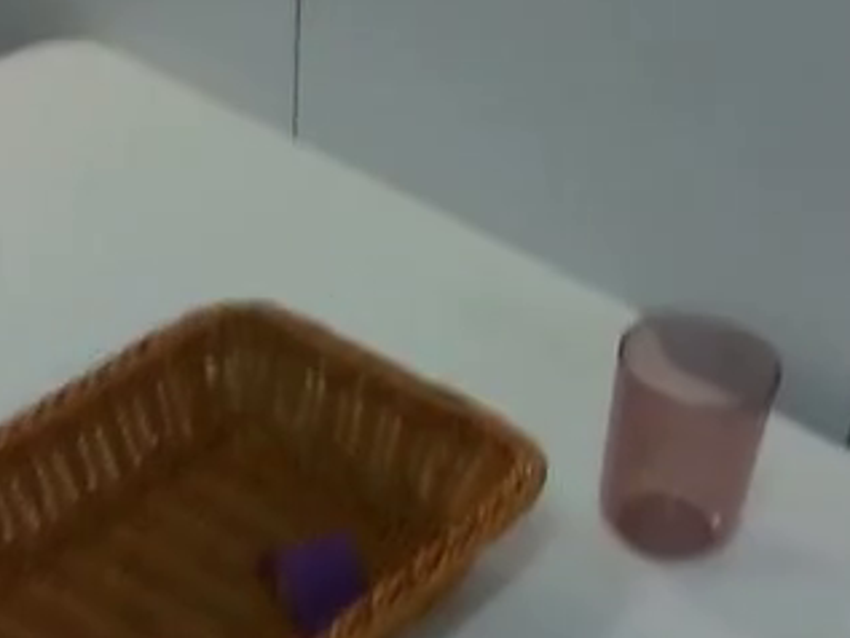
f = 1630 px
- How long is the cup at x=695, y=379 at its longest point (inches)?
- 4.2 in end to end.
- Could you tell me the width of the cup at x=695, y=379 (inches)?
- Something like 2.5 in.
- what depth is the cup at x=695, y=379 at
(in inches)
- 28.8 in from the camera.
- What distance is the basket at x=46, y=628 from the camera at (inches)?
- Roughly 26.8 in from the viewpoint.
